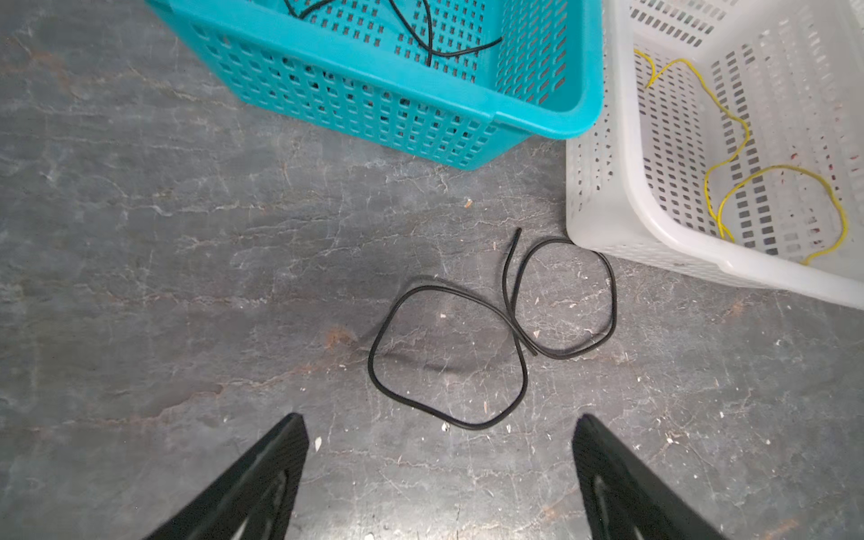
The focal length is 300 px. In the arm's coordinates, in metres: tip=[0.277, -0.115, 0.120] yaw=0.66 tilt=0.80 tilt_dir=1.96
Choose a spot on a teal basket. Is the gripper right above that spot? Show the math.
Teal basket: pixel (337, 70)
Going straight down, the gripper lands at: (389, 396)
Offset right in the image: about -0.042 m
Offset up in the image: about 0.135 m
Image right, in the arm's axes = (cos(yaw), sin(yaw)) = (cos(0.66), sin(0.66)) = (0.790, 0.613)
Image up, in the arm's axes = (-sin(yaw), cos(yaw)) = (-0.613, 0.790)
Move = offset right * image right + offset up * image up = -0.042 * (0.790, 0.613) + 0.135 * (-0.613, 0.790) = (-0.116, 0.081) m
Target = tip + move = (0.277, -0.115) + (-0.116, 0.081) = (0.161, -0.034) m
Distance to move = sqrt((-0.116)^2 + 0.081^2) = 0.141 m
Lined up (within 0.02 m)? 0.141 >= 0.02, so no
